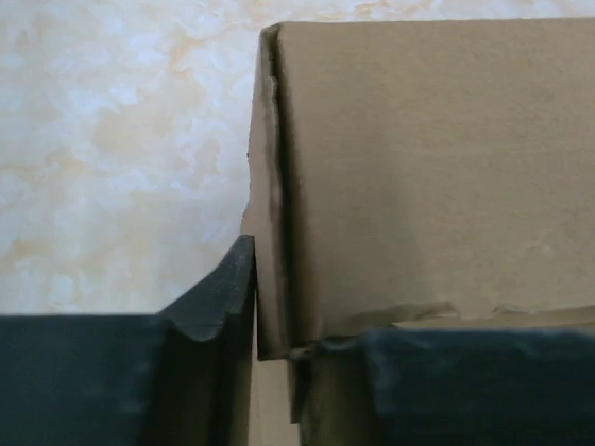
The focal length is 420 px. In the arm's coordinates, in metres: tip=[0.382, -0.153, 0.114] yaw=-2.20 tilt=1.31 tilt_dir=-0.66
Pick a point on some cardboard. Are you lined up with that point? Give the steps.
Cardboard: at (425, 153)
Spot straight below the gripper: (269, 245)
Gap right in the picture ≈ 0.017 m
Gap up in the picture ≈ -0.010 m (measured parallel to the ground, though from here the point appears above the landing spot)
Picture right, in the arm's axes = (cos(yaw), sin(yaw)) = (cos(-2.20), sin(-2.20)) = (-0.589, -0.808)
Picture up, in the arm's axes = (-sin(yaw), cos(yaw)) = (0.808, -0.589)
Move = gap right × picture right + gap up × picture up = 0.017 × (-0.589, -0.808) + (-0.010) × (0.808, -0.589) = (-0.018, -0.008) m
Target = tip + move = (0.382, -0.153) + (-0.018, -0.008) = (0.364, -0.161) m
Distance to move = √((-0.018)² + (-0.008)²) = 0.01970 m
Lined up (within 0.02 m)? 0.01970 < 0.02, so yes
